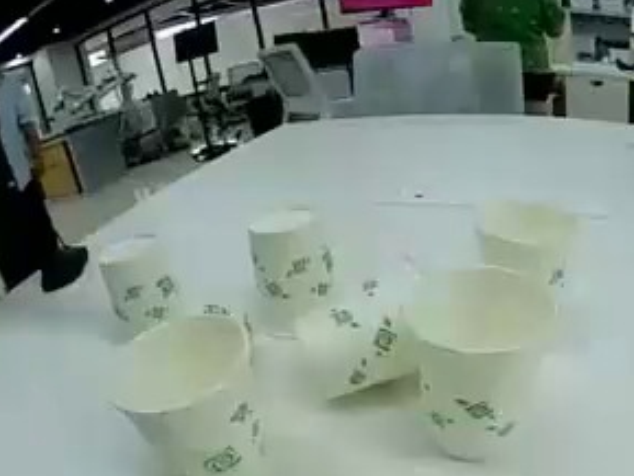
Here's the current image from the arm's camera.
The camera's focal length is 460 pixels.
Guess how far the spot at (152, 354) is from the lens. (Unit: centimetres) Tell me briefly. Approximately 22.5 cm.
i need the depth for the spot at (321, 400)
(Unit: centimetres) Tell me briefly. About 27.6 cm from the camera.
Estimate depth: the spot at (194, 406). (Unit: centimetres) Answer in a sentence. It's 17.6 cm away.
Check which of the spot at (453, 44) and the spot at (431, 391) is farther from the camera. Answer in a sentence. The spot at (453, 44) is further.
